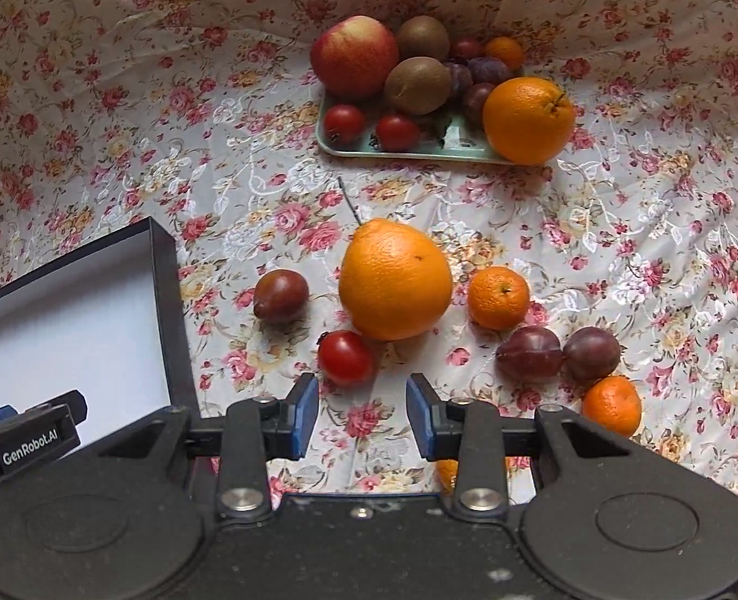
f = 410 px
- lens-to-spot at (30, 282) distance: 26.3 centimetres
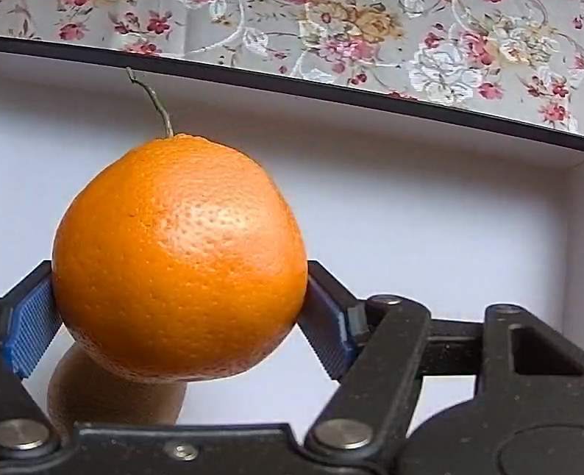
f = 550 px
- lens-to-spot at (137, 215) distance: 11.3 centimetres
